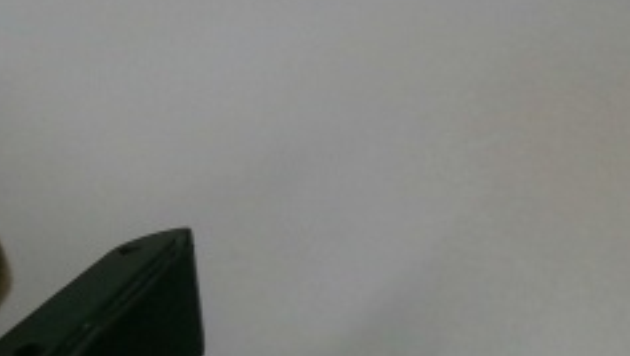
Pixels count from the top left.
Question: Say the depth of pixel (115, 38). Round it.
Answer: 0.28 meters

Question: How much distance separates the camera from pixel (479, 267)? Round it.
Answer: 0.20 meters

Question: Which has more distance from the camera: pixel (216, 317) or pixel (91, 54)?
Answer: Pixel (91, 54)

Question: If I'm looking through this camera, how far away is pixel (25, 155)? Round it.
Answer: 0.24 meters

